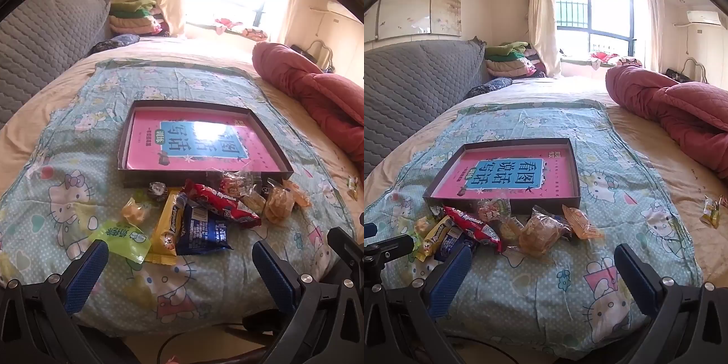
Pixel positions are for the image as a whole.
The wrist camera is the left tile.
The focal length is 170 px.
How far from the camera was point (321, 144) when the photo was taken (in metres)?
0.463

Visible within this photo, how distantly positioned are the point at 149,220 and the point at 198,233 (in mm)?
65

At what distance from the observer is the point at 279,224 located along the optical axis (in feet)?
0.748

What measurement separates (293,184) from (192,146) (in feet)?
0.668

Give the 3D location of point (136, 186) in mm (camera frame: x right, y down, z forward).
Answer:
(-68, 7, 254)

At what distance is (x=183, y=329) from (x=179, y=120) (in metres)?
0.395

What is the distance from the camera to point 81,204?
0.699ft

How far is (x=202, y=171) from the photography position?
0.797ft

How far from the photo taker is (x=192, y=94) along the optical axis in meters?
0.481

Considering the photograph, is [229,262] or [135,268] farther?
[229,262]

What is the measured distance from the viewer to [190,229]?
0.654ft

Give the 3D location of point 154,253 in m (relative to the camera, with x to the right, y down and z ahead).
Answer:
(-0.031, 0.080, 0.181)

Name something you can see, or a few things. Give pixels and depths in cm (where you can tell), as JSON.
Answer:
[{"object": "yellow bar", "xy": [167, 224], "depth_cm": 19.7}, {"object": "shallow dark box", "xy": [129, 132], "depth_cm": 31.4}, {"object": "rolled red quilt", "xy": [339, 112]}, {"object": "green pouch", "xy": [122, 238], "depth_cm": 18.1}, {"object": "blue pack", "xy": [202, 232], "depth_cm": 19.9}, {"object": "red pack", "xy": [221, 205], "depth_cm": 20.8}]

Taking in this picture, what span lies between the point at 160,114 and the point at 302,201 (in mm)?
350

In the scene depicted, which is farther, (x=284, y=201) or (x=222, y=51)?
(x=222, y=51)

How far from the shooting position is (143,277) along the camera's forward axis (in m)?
0.171

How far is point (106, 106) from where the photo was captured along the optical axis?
391 mm

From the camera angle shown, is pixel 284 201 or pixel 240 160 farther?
pixel 240 160
